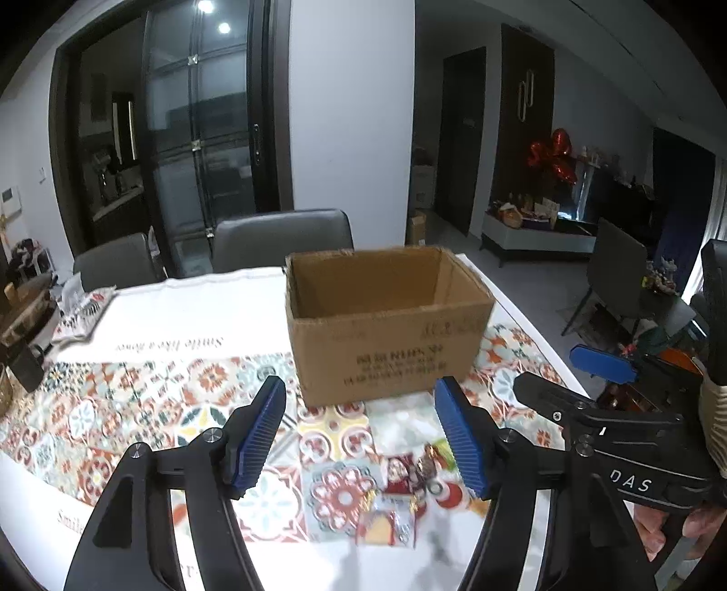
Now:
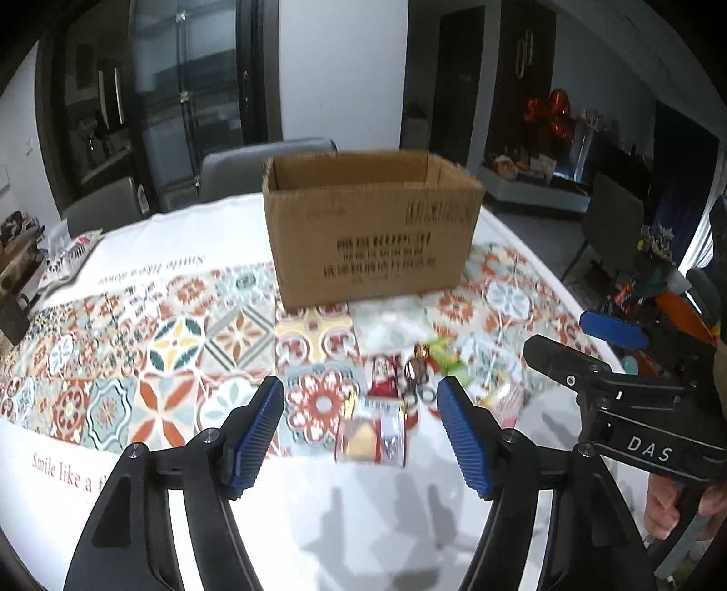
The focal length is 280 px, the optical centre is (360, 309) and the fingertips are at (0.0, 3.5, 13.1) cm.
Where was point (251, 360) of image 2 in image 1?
[277, 456]
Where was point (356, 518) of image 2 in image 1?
[373, 588]
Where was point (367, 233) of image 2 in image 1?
[385, 350]
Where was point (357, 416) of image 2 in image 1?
[375, 509]
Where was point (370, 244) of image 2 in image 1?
[387, 358]
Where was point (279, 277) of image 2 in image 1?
[302, 382]
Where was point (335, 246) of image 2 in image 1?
[354, 362]
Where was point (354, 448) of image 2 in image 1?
[372, 535]
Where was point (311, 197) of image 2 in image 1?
[333, 324]
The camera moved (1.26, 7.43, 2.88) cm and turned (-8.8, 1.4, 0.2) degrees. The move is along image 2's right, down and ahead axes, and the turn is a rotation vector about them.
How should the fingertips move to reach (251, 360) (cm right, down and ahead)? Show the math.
Match in image 1: (277, 456)
Lens distortion: too large to triangulate
Depth ≈ 28.4 cm
Right of the camera ≈ -11.8 cm
Down from the camera ≈ 5.5 cm
From the fingertips = (right, down, depth) - fingertips = (-11.8, 5.5, 28.4) - (0.0, 3.5, 13.1) = (-11.8, 2.0, 15.3) cm
Between the fingers? no
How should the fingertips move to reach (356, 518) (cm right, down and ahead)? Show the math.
Match in image 1: (373, 588)
Lens distortion: too large to triangulate
Depth ≈ 18.0 cm
Right of the camera ≈ -0.3 cm
Down from the camera ≈ 16.8 cm
From the fingertips = (right, down, depth) - fingertips = (-0.3, 16.8, 18.0) - (0.0, 3.5, 13.1) = (-0.3, 13.3, 4.9) cm
Between the fingers? no
